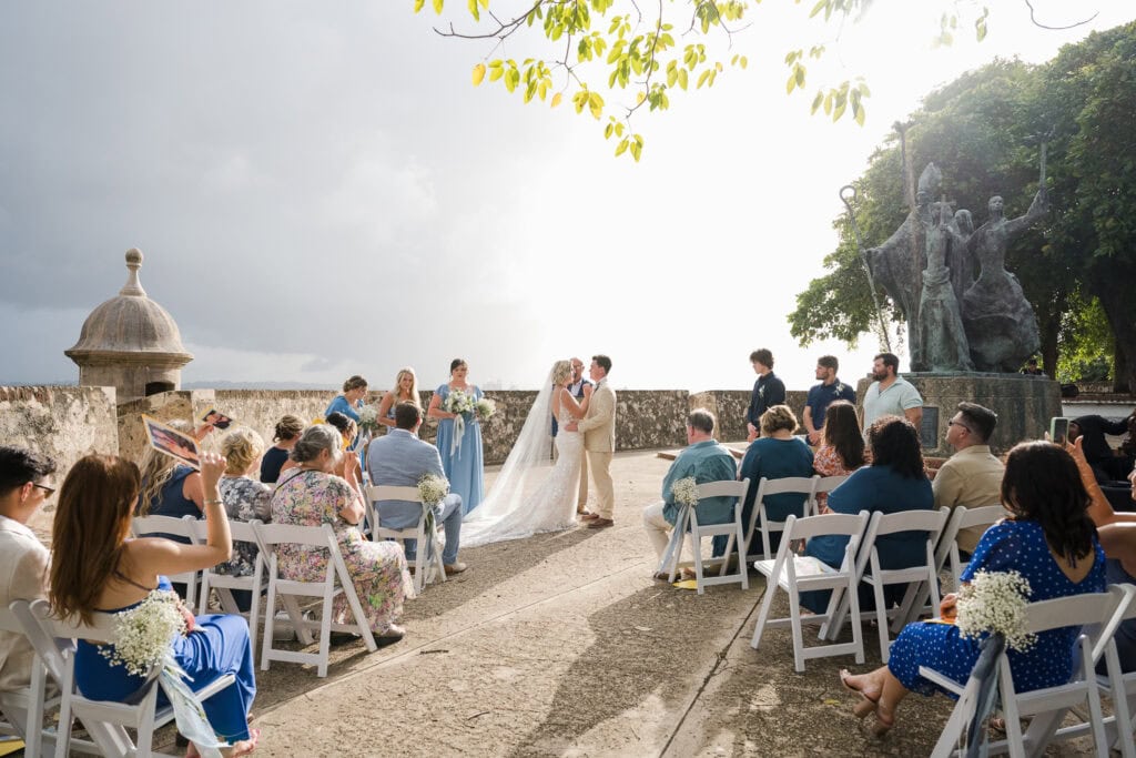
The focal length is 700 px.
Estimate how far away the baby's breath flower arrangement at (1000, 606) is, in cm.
238.5
